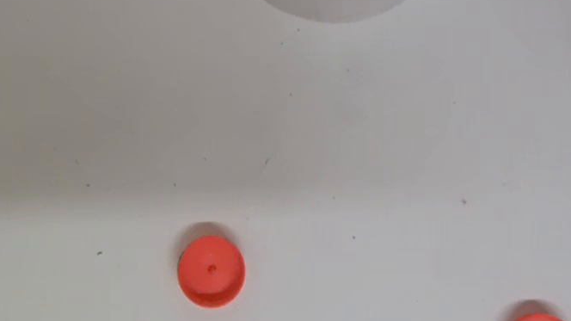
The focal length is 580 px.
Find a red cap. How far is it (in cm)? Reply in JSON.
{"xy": [211, 262], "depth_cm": 22.7}
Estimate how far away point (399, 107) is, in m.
0.232
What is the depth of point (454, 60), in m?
0.233
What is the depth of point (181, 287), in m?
0.226
